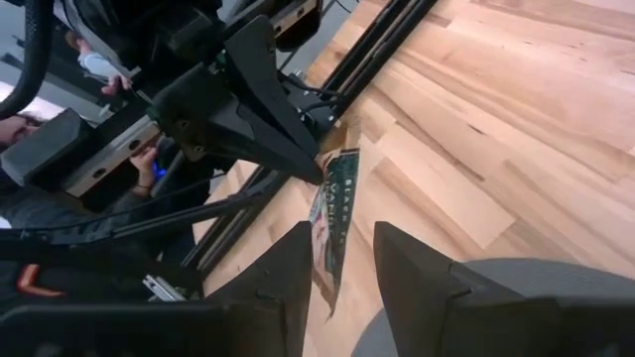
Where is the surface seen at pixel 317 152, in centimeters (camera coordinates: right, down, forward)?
(0.1, -1.4, 15.6)

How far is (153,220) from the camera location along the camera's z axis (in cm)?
51.8

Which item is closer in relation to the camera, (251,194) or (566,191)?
(566,191)

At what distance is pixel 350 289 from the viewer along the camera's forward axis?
0.398 m

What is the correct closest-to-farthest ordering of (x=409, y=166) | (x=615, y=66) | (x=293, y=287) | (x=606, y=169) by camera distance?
(x=293, y=287)
(x=606, y=169)
(x=615, y=66)
(x=409, y=166)

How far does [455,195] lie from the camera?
350mm

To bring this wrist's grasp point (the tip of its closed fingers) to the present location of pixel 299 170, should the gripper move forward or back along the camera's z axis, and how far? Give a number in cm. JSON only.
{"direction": "forward", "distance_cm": 4.7}

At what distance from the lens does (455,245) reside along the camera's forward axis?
0.331 meters

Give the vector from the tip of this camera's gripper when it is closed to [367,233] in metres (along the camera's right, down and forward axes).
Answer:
(0.057, 0.049, 0.303)

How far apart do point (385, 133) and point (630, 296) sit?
299 millimetres

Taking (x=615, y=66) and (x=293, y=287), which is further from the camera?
(x=615, y=66)

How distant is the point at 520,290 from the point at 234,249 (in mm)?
465

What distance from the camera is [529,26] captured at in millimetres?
364

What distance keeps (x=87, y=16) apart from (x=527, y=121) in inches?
14.62

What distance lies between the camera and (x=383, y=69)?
506 millimetres

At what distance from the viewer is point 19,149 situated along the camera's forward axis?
123 millimetres

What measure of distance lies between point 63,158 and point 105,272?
491 millimetres

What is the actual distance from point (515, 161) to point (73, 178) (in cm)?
35.8

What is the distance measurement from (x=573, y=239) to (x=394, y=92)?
11.44 inches

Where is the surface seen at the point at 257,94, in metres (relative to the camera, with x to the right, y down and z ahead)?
(-0.028, -0.042, 0.155)

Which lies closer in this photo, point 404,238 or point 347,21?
point 404,238

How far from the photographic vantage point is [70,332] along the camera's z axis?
0.035m

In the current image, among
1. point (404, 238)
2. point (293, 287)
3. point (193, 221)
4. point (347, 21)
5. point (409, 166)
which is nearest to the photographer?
point (293, 287)

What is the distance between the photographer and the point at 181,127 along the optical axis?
15.1 cm

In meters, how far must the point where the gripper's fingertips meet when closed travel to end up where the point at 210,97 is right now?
0.090

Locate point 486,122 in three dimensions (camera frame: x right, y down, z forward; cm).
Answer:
(19.2, -6.5, 35.7)

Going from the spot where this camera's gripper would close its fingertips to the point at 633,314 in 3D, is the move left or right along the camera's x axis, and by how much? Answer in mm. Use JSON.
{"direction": "right", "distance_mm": 25}
